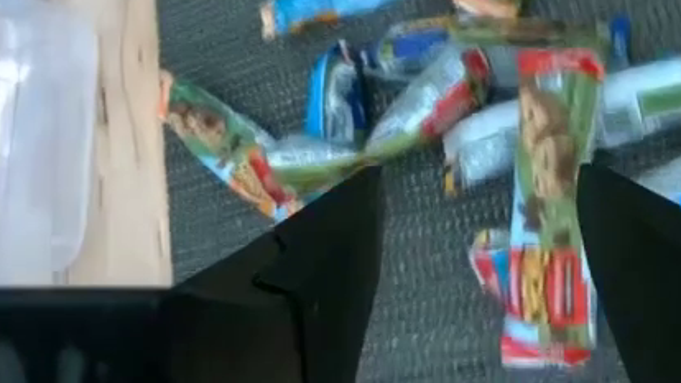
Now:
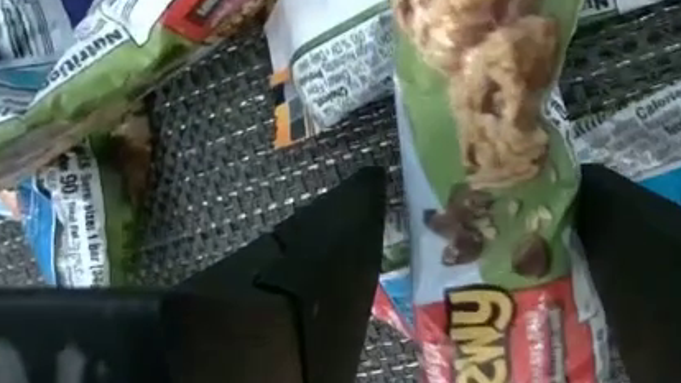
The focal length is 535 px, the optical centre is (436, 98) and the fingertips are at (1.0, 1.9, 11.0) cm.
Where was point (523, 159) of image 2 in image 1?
[558, 189]
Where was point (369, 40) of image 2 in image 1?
[497, 144]
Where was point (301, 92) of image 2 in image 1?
[462, 166]
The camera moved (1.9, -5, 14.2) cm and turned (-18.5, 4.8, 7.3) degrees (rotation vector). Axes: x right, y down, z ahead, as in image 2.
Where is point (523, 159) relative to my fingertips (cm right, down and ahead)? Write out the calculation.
Same point in image 1: (558, 189)
Lens distortion: small
Without the rotation = (558, 189) rotated by (18.5, -4.8, -7.3) degrees = (511, 2)
Parallax in y = 2 - 159 = -157 px
Pixels from centre = 2 - 98 = -96 px
Depth = (focal length * move down - pixels from centre * move ahead) / parallax = (535 * (-5) - (-96) * 14.2) / (-157) = (-2675 - (-1363.2)) / (-157) = -1311.8 / (-157) = 8.4 cm
Right of the camera = (x - centre x) * depth / focal length = (523 - 436) * 8.4 / 535 = 1.4 cm
Down from the camera = (y - centre y) * depth / focal length = (159 - 98) * 8.4 / 535 = 1.0 cm
From the fingertips = (right, down, depth) - fingertips = (1.4, 1.0, 8.4) - (1.0, 1.9, 11.0) = (0.4, -0.9, -2.6) cm
Between the fingers? maybe
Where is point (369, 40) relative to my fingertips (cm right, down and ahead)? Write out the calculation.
Same point in image 1: (497, 144)
Lens distortion: small
Without the rotation = (497, 144) rotated by (18.5, -4.8, -7.3) degrees = (447, -36)
Parallax in x = 447 - 369 = 78 px
Pixels from centre = 447 - 436 = 11 px
Depth = (focal length * move right - pixels from centre * move ahead) / parallax = (535 * 1.9 - 11 * 14.2) / 78 = (1016.5 - 156.2) / 78 = 860.3 / 78 = 11.0 cm
Right of the camera = (x - centre x) * depth / focal length = (369 - 436) * 11.0 / 535 = -1.4 cm
Down from the camera = (y - centre y) * depth / focal length = (40 - 98) * 11.0 / 535 = -1.2 cm
From the fingertips = (right, down, depth) - fingertips = (-1.4, -1.2, 11.0) - (1.0, 1.9, 11.0) = (-2.4, -3.1, 0.0) cm
Between the fingers? no
